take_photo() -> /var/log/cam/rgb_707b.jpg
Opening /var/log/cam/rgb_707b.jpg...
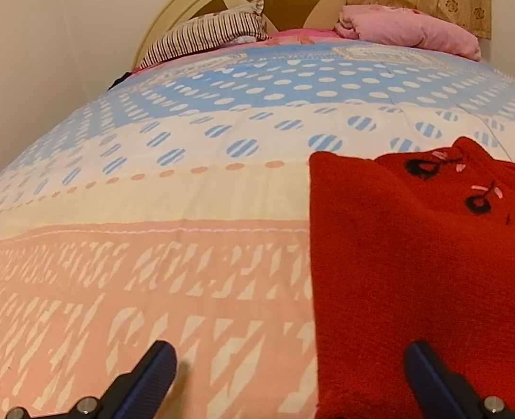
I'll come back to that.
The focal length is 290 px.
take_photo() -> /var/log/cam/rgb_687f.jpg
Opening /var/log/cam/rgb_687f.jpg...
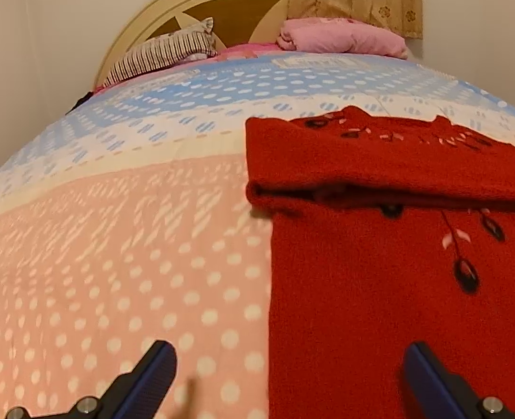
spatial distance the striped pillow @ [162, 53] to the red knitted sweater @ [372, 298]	157 cm.
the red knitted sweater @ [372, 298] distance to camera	14 cm.
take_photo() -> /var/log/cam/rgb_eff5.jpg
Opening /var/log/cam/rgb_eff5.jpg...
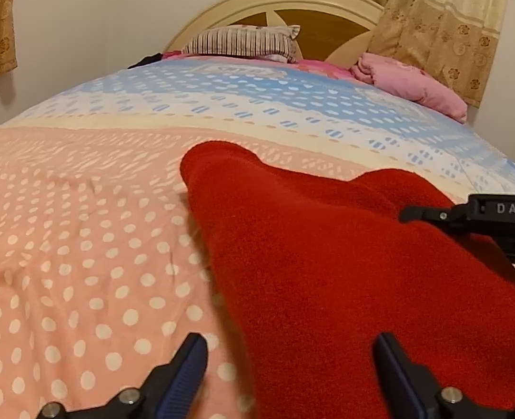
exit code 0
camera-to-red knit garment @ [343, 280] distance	12 cm.
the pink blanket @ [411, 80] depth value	117 cm.
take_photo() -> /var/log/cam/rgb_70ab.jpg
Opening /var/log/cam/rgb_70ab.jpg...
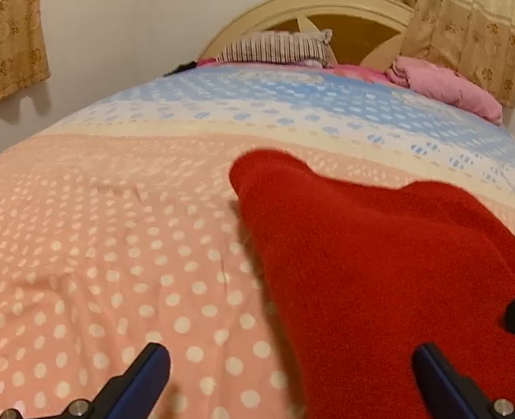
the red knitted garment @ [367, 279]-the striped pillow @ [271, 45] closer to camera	The red knitted garment.
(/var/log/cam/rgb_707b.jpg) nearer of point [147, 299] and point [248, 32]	Point [147, 299].
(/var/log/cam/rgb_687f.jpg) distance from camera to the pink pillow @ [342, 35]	110 cm.
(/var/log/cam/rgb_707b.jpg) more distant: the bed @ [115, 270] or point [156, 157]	Point [156, 157].
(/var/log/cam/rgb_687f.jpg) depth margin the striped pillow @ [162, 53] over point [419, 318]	119 cm.
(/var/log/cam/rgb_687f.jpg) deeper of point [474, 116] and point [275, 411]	Point [474, 116].
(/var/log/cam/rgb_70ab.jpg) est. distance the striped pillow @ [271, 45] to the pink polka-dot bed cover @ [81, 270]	155 cm.
